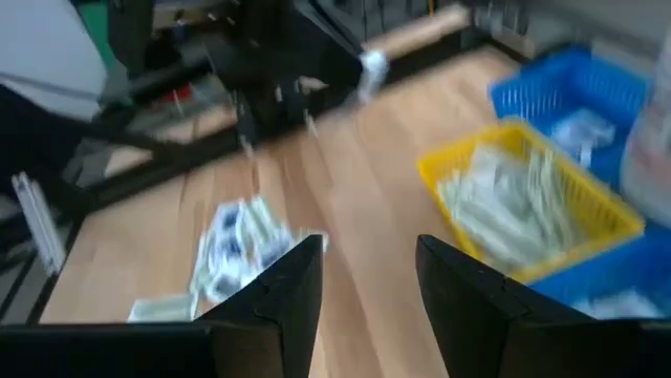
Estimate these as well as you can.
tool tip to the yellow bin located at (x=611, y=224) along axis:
130 millimeters
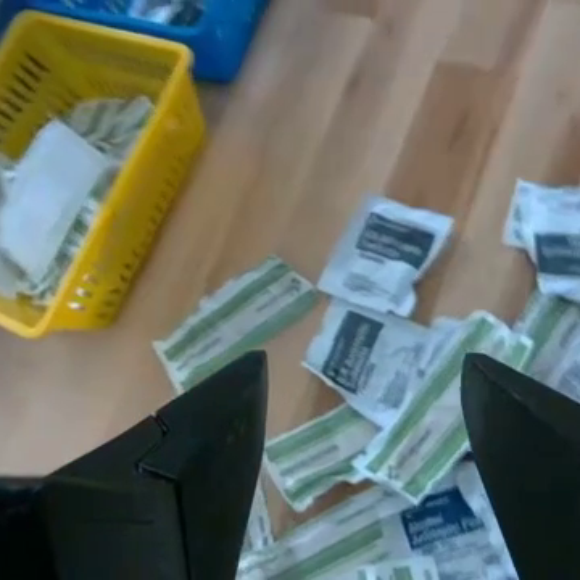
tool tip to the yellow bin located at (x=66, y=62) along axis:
227 millimeters
